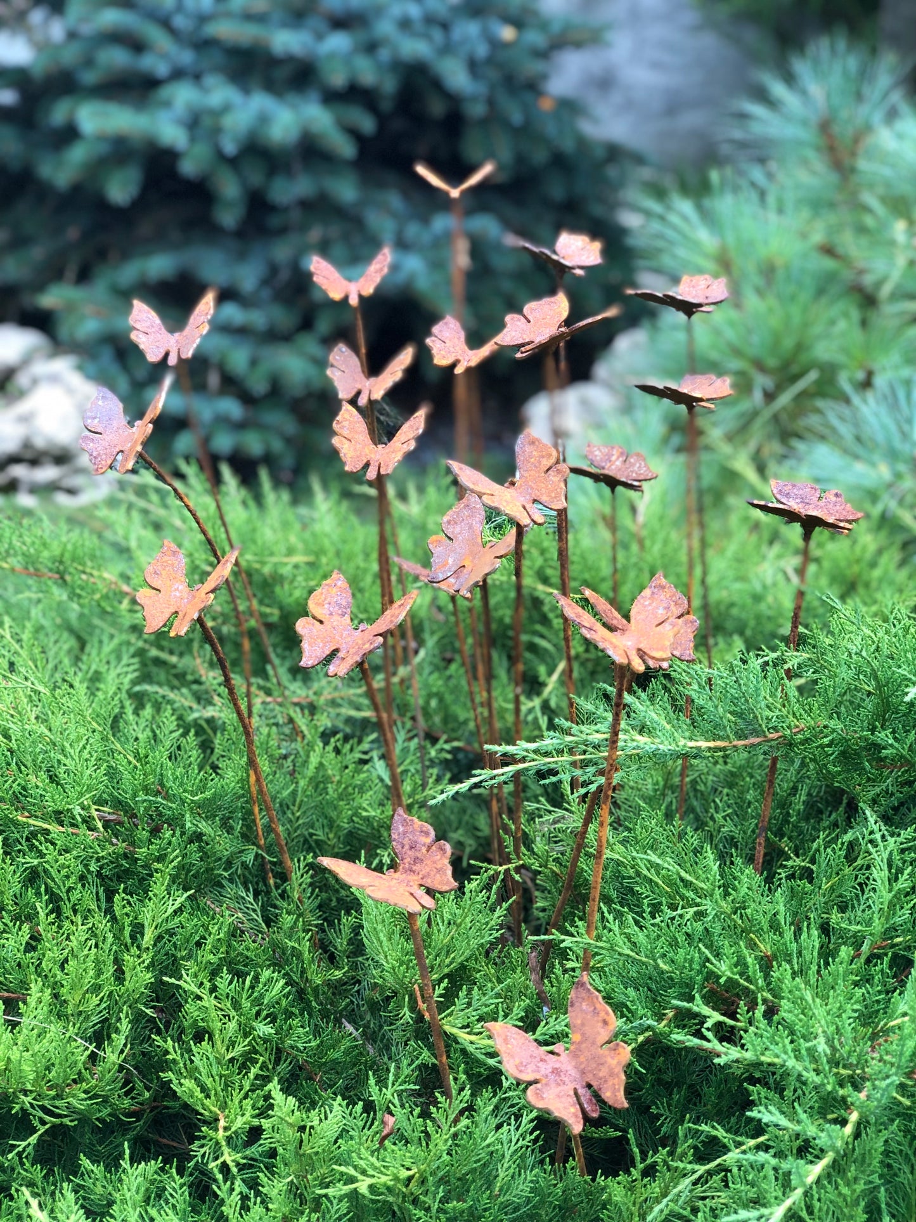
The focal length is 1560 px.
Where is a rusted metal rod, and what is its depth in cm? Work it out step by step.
Position in the image: (605, 810)
Opposite edges: (585, 969), (622, 666)
Span in pixels = sqrt((622 - 585)**2 + (969 - 666)**2) = 305 px
Actual span ~ 18.4 cm
Depth = focal length * actual span / span in pixels = 1560 * 18.4 / 305 = 94.1 cm
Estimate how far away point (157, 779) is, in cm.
118.3
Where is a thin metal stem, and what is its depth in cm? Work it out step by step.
Position in the image: (516, 720)
Opposite edges: (519, 526), (519, 943)
Span in pixels = 943 - 526 = 417 px
Actual span ~ 31.4 cm
Depth = focal length * actual span / span in pixels = 1560 * 31.4 / 417 = 117.5 cm
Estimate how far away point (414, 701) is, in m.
1.383
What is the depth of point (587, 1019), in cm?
89.9
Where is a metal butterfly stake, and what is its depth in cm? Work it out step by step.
Position in the image: (527, 515)
Opposite edges: (519, 943), (527, 430)
Span in pixels = sqrt((527 - 519)**2 + (943 - 430)**2) = 513 px
Actual span ~ 32.3 cm
Depth = focal length * actual span / span in pixels = 1560 * 32.3 / 513 = 98.2 cm
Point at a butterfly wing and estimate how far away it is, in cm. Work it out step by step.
Position in the image: (596, 1044)
Opposite edges: (579, 976), (613, 1106)
Span in pixels = sqrt((613 - 579)**2 + (1106 - 976)**2) = 134 px
Actual span ~ 7.7 cm
Depth = focal length * actual span / span in pixels = 1560 * 7.7 / 134 = 89.6 cm
